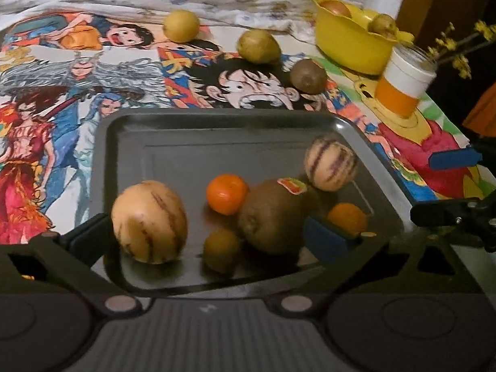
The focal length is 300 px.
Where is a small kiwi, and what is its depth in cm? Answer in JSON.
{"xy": [221, 249], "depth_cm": 19.1}
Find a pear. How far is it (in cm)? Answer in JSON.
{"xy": [258, 46], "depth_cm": 42.9}
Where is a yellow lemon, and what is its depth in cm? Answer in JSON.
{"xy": [180, 24], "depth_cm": 44.9}
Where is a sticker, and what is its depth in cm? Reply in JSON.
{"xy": [293, 186], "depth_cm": 20.4}
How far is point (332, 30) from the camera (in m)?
0.472
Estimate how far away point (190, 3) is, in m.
0.498
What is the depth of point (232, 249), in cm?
19.3
